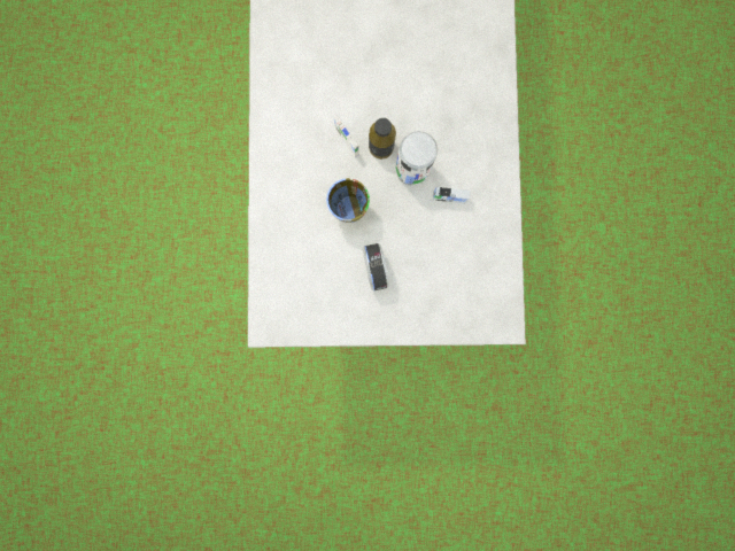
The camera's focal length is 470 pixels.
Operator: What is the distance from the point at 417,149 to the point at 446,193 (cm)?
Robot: 11.6
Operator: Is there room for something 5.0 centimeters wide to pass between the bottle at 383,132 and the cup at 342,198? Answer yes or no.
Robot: Yes
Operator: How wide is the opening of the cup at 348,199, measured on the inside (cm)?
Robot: 7.1
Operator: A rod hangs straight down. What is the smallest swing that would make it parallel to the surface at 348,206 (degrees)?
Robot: 90
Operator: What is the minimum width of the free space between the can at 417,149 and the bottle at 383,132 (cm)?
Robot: 1.8
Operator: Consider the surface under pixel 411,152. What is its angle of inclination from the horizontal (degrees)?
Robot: 0
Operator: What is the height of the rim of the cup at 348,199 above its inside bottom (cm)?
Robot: 7.9
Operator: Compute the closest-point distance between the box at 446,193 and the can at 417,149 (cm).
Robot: 2.8
